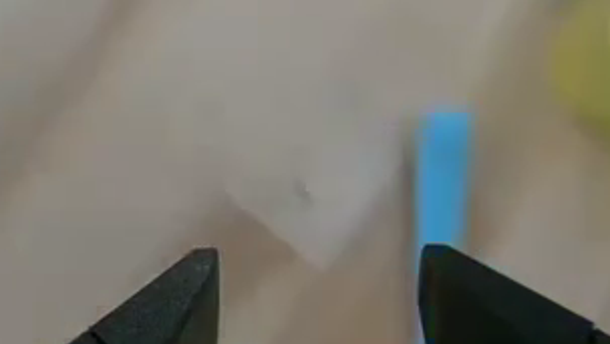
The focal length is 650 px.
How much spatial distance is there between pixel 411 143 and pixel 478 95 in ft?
0.10

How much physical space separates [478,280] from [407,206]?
127 mm

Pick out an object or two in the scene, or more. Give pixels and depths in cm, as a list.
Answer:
- blue handle (441, 184): 20.9 cm

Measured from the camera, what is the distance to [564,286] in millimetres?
230

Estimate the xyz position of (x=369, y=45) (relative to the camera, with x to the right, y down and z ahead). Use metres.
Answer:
(0.021, -0.042, 0.218)

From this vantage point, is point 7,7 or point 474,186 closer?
point 7,7

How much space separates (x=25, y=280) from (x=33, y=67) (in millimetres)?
65

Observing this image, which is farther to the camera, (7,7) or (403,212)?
(403,212)

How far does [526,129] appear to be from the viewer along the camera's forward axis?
229 mm

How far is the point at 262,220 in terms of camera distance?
0.21 m

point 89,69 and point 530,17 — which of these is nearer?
point 89,69

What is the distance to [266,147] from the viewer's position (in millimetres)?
210

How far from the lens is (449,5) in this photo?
0.736ft

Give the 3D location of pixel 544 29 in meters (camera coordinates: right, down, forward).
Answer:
(0.083, -0.050, 0.231)

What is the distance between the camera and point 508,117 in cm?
22.7

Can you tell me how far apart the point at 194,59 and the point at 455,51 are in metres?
0.09

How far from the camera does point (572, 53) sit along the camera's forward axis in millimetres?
232

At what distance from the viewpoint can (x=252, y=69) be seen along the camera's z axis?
0.21 m
